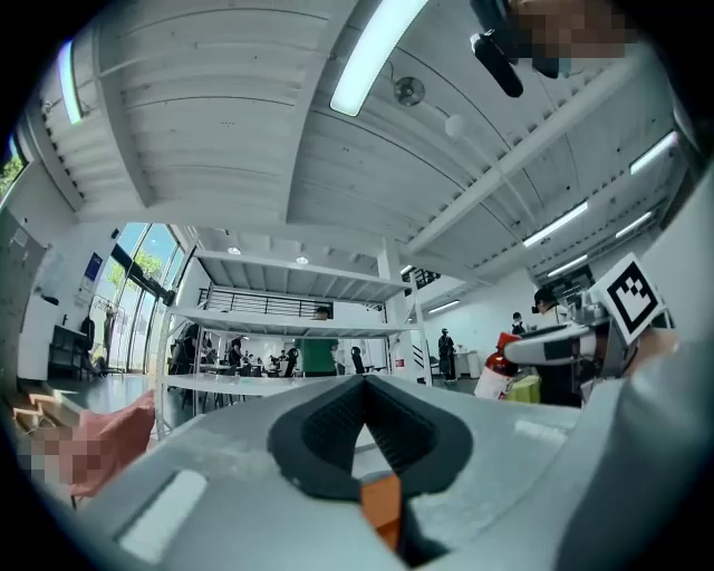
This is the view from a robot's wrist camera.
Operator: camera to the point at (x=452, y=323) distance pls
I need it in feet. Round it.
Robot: 16ft.
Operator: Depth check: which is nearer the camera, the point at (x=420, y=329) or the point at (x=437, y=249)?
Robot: The point at (x=420, y=329).
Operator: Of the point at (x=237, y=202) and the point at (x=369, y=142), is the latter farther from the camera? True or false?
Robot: False.
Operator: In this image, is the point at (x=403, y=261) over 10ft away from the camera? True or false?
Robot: False.
